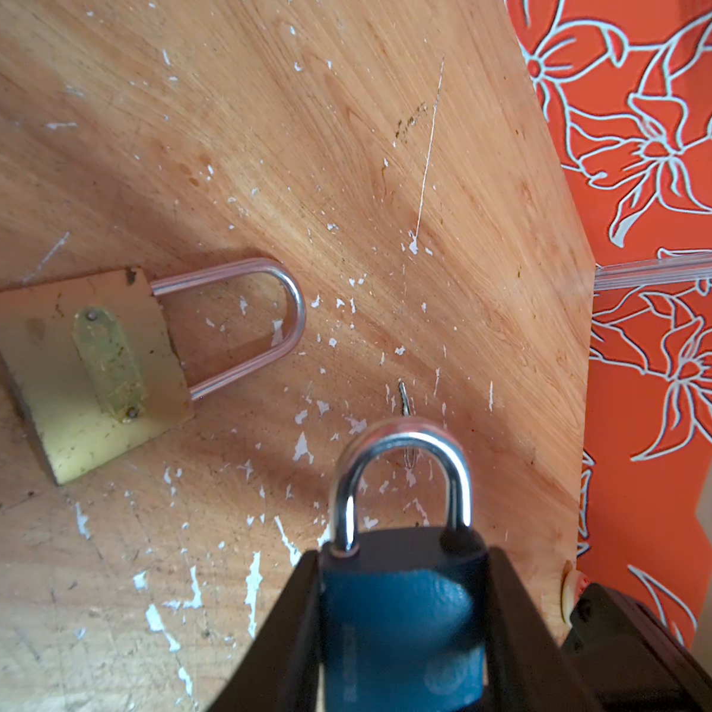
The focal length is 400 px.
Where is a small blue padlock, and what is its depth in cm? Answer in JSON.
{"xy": [403, 579], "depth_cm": 7.9}
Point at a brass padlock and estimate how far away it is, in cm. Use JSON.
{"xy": [79, 334], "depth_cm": 12.6}
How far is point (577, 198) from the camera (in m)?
0.719
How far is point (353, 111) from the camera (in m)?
0.255
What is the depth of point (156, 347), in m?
0.143
